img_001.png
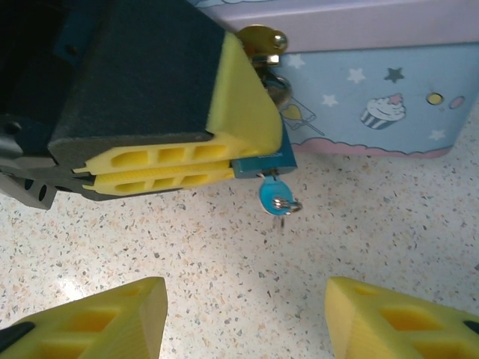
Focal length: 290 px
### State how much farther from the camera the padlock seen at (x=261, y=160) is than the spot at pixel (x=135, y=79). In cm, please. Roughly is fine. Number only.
3

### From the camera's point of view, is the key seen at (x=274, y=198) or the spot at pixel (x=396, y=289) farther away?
spot at pixel (x=396, y=289)

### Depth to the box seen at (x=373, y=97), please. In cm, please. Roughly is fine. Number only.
12

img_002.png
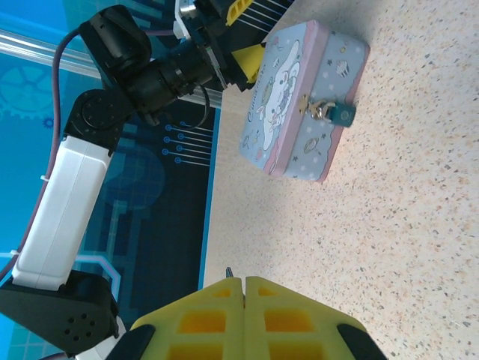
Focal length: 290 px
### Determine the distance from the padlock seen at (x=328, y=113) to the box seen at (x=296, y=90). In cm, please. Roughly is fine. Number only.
4

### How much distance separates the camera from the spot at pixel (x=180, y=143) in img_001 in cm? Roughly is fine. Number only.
8

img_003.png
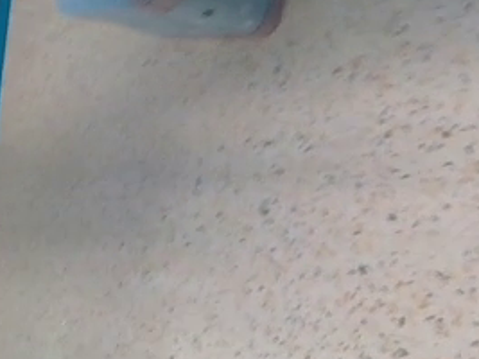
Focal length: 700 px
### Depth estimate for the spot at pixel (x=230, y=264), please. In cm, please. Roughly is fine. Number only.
38

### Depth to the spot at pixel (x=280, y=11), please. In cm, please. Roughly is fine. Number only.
37

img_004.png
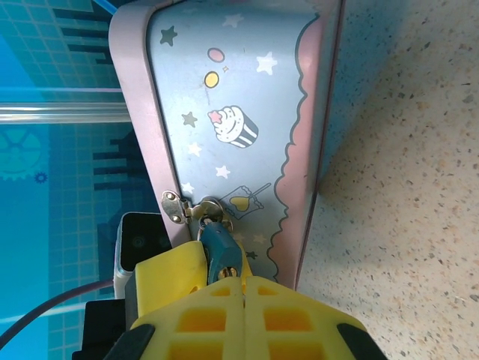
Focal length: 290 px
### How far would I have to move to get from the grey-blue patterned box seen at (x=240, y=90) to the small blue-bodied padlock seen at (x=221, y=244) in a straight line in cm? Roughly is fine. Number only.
6

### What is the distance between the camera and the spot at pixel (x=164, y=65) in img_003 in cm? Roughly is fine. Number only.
46

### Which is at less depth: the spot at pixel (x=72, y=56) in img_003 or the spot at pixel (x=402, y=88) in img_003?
spot at pixel (x=402, y=88) in img_003

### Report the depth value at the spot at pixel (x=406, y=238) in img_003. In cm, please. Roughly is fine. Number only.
29

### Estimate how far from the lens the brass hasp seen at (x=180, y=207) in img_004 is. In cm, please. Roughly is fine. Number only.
14

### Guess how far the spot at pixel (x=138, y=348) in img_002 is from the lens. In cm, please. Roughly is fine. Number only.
6

